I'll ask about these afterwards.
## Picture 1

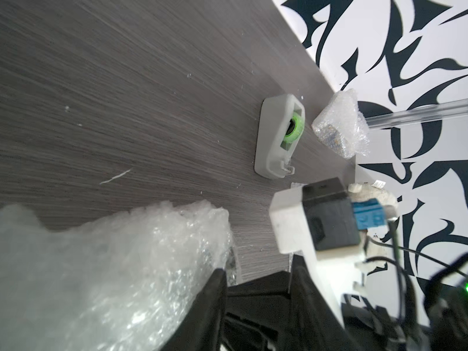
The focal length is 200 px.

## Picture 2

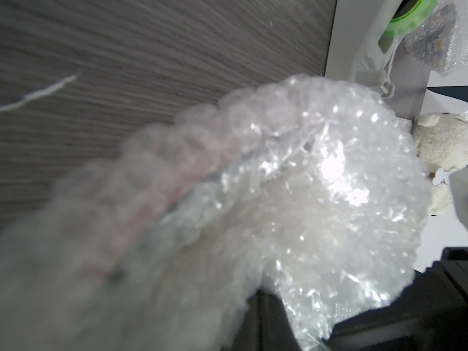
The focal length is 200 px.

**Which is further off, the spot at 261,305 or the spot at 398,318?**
the spot at 398,318

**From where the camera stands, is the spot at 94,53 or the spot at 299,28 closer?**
the spot at 94,53

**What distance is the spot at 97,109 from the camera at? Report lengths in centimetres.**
roughly 7.5 centimeters

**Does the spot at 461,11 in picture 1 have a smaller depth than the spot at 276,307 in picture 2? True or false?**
false

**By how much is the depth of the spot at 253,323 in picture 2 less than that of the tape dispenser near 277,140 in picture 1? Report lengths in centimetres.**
21.2 centimeters

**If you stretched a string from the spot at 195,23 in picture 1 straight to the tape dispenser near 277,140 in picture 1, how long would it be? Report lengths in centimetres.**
roughly 16.6 centimeters

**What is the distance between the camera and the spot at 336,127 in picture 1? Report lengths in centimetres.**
roughly 36.9 centimeters

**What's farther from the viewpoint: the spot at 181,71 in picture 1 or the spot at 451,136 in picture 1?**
the spot at 451,136 in picture 1

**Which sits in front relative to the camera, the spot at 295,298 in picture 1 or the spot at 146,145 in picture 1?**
the spot at 295,298 in picture 1

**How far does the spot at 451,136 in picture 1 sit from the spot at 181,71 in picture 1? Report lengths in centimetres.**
roughly 78.3 centimeters

